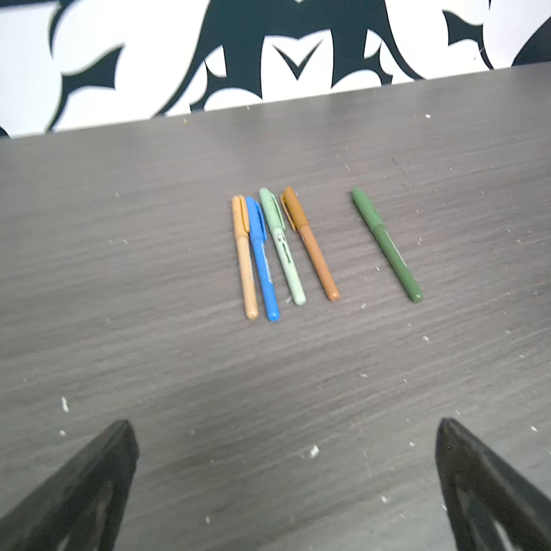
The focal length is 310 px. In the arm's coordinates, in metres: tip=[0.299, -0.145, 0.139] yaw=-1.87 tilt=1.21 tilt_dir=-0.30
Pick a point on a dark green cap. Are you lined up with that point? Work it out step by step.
Dark green cap: at (366, 208)
Going straight down, the gripper lands at: (281, 501)
Gap right in the image: about 0.094 m
Gap up in the image: about 0.235 m
Image right, in the arm's axes = (cos(yaw), sin(yaw)) = (cos(-1.87), sin(-1.87)) = (-0.295, -0.956)
Image up, in the arm's axes = (-sin(yaw), cos(yaw)) = (0.956, -0.295)
Move = gap right * image right + gap up * image up = 0.094 * (-0.295, -0.956) + 0.235 * (0.956, -0.295) = (0.197, -0.159) m
New position = tip + move = (0.299, -0.145) + (0.197, -0.159) = (0.496, -0.304) m
Distance to move = sqrt(0.197^2 + (-0.159)^2) = 0.253 m
Lined up (within 0.02 m)? 0.253 >= 0.02, so no
